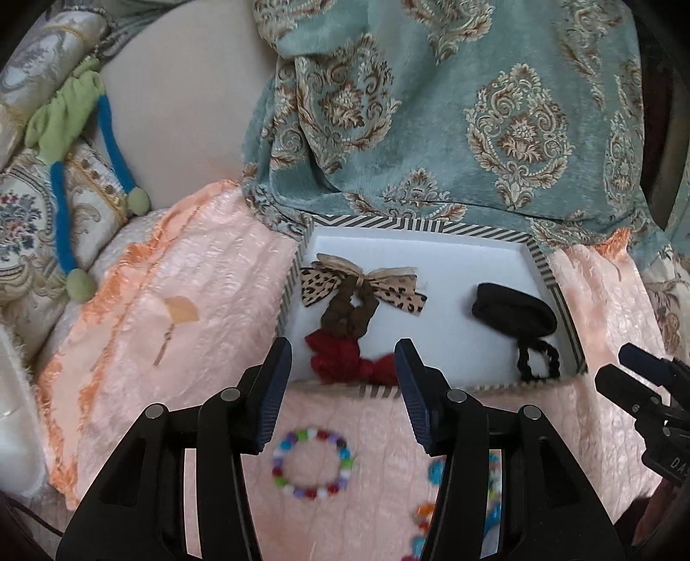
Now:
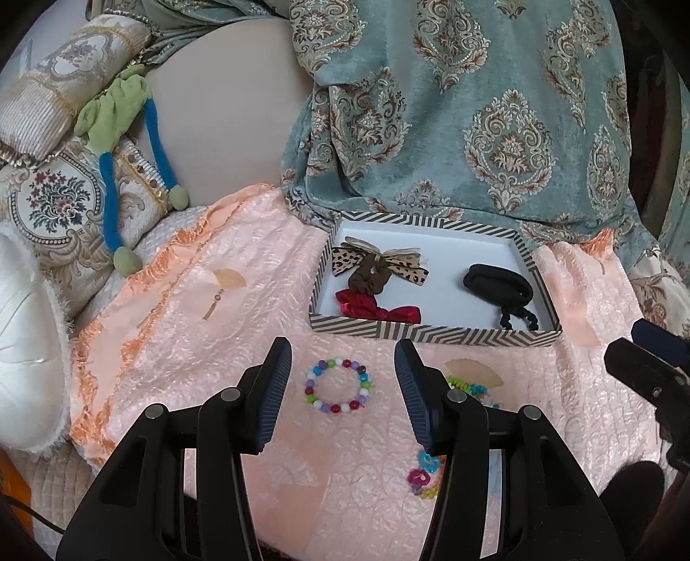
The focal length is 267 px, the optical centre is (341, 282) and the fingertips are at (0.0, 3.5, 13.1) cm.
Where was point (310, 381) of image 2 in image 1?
[278, 460]
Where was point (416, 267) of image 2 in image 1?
[411, 293]
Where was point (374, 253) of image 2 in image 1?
[356, 275]
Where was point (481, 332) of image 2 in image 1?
[495, 388]
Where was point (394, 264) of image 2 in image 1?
[382, 289]
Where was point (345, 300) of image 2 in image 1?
[318, 348]
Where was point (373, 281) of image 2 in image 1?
[353, 321]
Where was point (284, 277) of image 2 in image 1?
[240, 312]
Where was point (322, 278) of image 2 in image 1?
[287, 313]
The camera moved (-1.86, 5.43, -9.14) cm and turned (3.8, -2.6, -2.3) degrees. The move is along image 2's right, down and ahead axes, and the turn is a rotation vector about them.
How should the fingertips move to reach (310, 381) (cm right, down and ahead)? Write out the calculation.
Same point in image 1: (278, 460)
Lens distortion: too large to triangulate
Depth ≈ 26.8 cm
Right of the camera ≈ -3.3 cm
Down from the camera ≈ 10.5 cm
From the fingertips = (right, down, depth) - fingertips = (-3.3, 10.5, 26.8) - (0.0, 3.5, 13.1) = (-3.3, 7.0, 13.7) cm
Between the fingers? no
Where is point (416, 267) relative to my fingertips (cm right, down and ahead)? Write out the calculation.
Same point in image 1: (411, 293)
Lens distortion: small
With the camera's turn undone = (411, 293) rotated by (-3.8, 2.6, 2.3) degrees = (424, 314)
Shift in y = 314 - 267 = 47 px
Pixels from centre = 314 - 282 = 32 px
Depth = (focal length · move down - pixels from centre · move ahead) / shift = (267 · 5.43 - 32 · (-9.14)) / 47 = (1449.81 - (-292.48)) / 47 = 1742.29 / 47 = 37.1 cm
Right of the camera ≈ 10.7 cm
Down from the camera ≈ -2.1 cm
From the fingertips = (right, down, depth) - fingertips = (10.7, -2.1, 37.1) - (0.0, 3.5, 13.1) = (10.7, -5.6, 24.0) cm
Between the fingers? no
